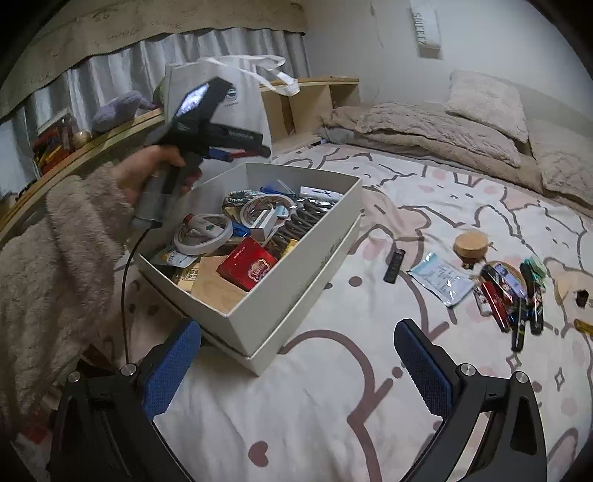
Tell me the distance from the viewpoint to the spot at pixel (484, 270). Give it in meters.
approximately 0.269 meters
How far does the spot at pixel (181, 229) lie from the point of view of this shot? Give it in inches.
approximately 12.7 inches
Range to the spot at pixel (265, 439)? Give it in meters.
approximately 0.170 meters
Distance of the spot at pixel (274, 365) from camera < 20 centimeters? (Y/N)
N
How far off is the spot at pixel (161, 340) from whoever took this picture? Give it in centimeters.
approximately 26.9 centimeters
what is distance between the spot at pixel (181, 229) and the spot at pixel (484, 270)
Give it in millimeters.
approximately 478 millimeters
